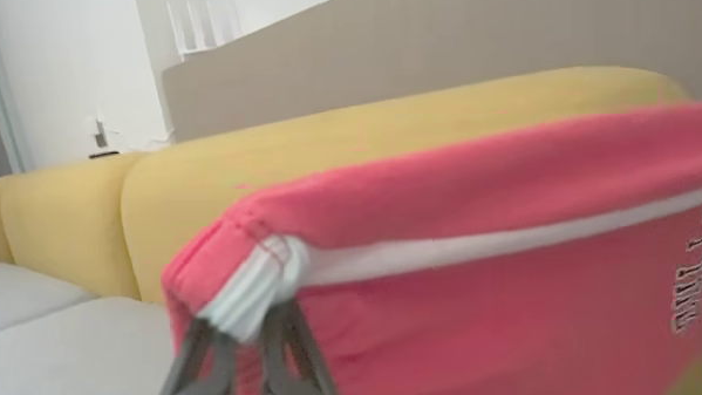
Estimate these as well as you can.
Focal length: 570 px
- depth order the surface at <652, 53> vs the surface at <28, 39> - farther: the surface at <28, 39>
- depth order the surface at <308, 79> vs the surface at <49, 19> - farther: the surface at <49, 19>
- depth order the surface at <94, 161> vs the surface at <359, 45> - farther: the surface at <94, 161>
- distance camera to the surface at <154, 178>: 1.23 meters
